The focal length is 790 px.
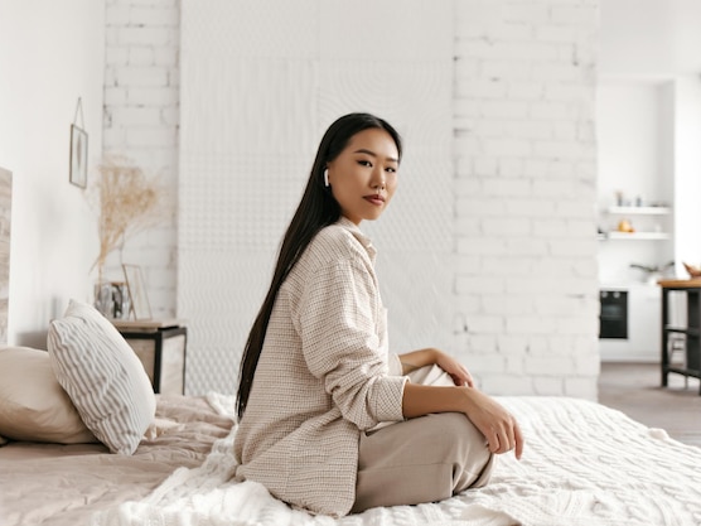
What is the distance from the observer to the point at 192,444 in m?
2.11

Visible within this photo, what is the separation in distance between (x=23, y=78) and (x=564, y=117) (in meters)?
3.03

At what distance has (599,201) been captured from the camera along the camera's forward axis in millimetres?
9378

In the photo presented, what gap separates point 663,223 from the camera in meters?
9.31

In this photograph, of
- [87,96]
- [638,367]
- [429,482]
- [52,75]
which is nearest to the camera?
[429,482]

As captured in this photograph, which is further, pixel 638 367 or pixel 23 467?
pixel 638 367

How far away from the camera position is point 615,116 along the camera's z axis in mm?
9487

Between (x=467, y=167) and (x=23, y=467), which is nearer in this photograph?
(x=23, y=467)

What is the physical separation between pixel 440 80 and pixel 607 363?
16.7 ft

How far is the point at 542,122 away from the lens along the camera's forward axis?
471 centimetres

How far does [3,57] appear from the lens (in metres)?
2.88

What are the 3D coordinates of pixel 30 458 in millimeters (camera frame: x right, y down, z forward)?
(-764, 467, 1888)

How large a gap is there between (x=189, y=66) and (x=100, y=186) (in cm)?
93

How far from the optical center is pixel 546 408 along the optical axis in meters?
2.67

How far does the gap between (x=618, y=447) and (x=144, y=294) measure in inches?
122

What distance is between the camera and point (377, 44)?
4648 mm

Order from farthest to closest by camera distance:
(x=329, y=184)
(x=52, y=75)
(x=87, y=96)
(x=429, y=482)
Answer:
(x=87, y=96) → (x=52, y=75) → (x=329, y=184) → (x=429, y=482)

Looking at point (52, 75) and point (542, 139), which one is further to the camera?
point (542, 139)

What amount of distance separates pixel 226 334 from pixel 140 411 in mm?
2393

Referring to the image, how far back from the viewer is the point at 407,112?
4.64 m

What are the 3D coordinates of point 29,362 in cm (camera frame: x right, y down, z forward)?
(-86, 27, 211)

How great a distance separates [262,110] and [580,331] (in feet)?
7.46

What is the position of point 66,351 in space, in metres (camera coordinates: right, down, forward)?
(-0.72, 0.22, 2.01)
